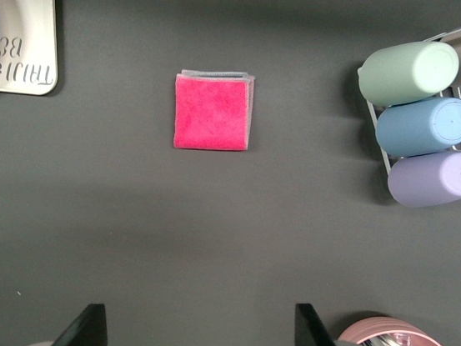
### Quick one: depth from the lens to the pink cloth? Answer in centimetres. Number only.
50.8

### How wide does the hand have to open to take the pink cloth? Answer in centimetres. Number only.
12.0

